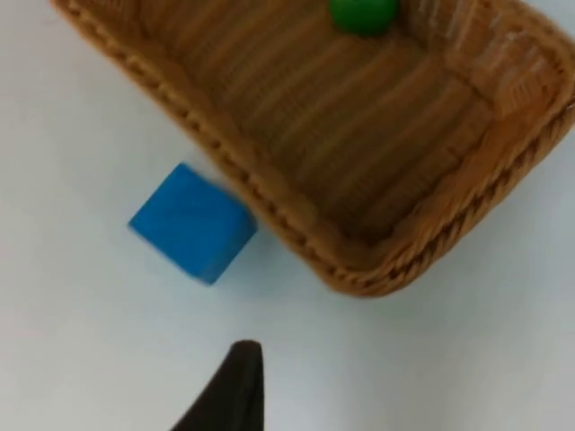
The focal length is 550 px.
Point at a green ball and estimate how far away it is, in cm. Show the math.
Location: (361, 13)
Opposite edges: (332, 18), (394, 18)
Apparent size = 394 - 332 = 62 px
Real size ≈ 3.8 cm
Depth = focal length × real size / apparent size = 550 × 3.8 / 62 = 33.7 cm
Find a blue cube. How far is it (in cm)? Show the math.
Location: (190, 222)
Opposite edges: (156, 191), (235, 255)
Apparent size = √((235 - 156)² + (255 - 191)²) = 102 px
Real size ≈ 6.2 cm
Depth = focal length × real size / apparent size = 550 × 6.2 / 102 = 33.4 cm
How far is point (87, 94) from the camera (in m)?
0.379
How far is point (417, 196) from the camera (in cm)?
33.5
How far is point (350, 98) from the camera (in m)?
0.351
